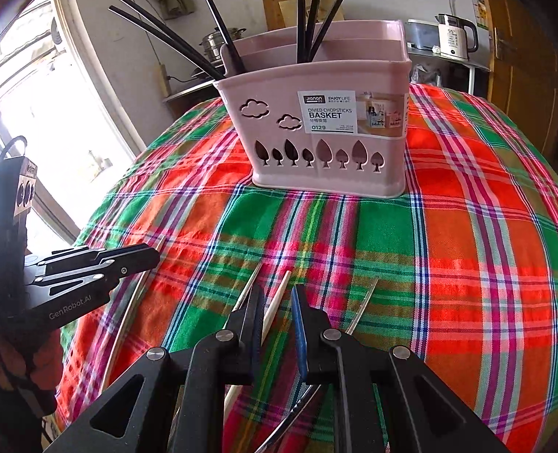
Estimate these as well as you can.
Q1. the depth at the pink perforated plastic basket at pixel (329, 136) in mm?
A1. 154

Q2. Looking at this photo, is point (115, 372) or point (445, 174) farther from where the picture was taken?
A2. point (445, 174)

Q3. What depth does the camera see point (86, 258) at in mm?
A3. 143

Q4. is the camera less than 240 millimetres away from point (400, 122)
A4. yes

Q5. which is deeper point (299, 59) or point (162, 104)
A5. point (162, 104)

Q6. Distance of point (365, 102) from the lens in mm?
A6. 121

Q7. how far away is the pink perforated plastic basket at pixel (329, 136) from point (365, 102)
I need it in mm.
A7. 40

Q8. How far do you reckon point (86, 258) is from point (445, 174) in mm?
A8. 336

